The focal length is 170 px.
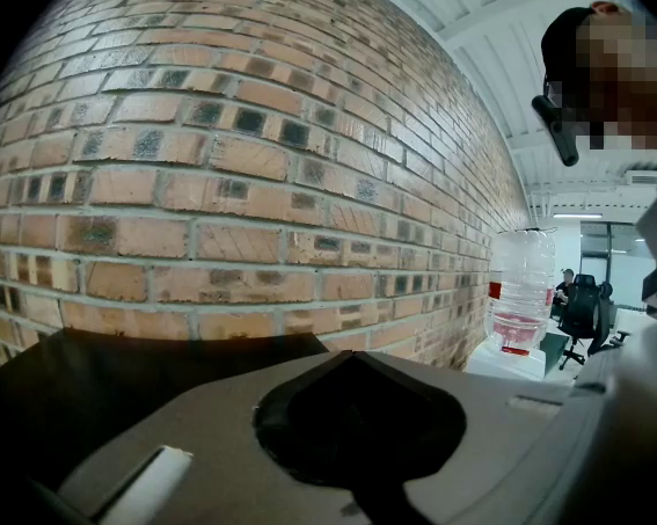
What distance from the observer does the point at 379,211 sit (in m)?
0.330

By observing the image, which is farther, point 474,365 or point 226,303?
point 474,365

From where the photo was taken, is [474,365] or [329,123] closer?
[329,123]

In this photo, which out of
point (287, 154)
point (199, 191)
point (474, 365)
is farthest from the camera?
point (474, 365)

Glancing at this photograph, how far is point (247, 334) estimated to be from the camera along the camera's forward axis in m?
0.242

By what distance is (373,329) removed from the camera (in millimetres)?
351

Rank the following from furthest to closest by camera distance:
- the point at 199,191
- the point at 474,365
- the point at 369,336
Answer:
the point at 474,365
the point at 369,336
the point at 199,191

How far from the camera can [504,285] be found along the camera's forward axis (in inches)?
16.72

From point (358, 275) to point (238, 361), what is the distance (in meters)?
0.234

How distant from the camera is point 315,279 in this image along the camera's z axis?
283 millimetres

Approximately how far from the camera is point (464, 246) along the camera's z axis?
0.522 metres

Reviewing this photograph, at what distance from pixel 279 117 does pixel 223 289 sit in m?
0.273

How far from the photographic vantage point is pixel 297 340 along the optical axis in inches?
9.90

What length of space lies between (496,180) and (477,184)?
1.502ft

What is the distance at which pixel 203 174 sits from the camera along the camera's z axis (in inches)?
7.71

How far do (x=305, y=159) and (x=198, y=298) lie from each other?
0.843 ft

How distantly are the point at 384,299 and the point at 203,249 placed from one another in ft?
1.096

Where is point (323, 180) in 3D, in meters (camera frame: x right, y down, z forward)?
(-0.009, -0.136, 0.272)

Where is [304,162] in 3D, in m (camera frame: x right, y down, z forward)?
(-0.041, -0.158, 0.255)

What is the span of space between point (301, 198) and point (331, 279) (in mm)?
141

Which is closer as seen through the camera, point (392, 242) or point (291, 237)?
point (291, 237)

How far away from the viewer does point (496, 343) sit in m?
0.430

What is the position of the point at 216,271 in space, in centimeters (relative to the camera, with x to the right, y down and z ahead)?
(-15.2, 1.3, 21.8)
